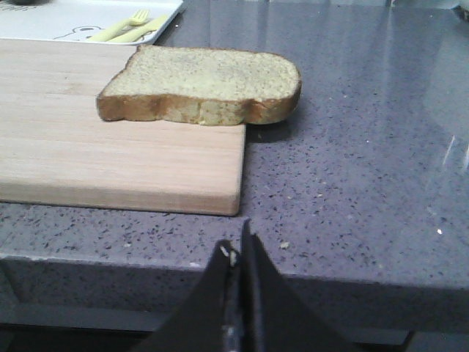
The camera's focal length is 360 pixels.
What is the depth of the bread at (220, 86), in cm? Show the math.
Actual span ≈ 14.0 cm
Edges: (109, 82), (299, 90)
Span in pixels = √((299 − 109)² + (90 − 82)²) = 190 px
Distance from the camera = focal length × actual span / span in pixels = 360 × 14.0 / 190 = 26.5 cm
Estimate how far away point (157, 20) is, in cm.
52.2
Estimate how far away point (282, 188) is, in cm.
22.3
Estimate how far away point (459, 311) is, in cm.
17.4
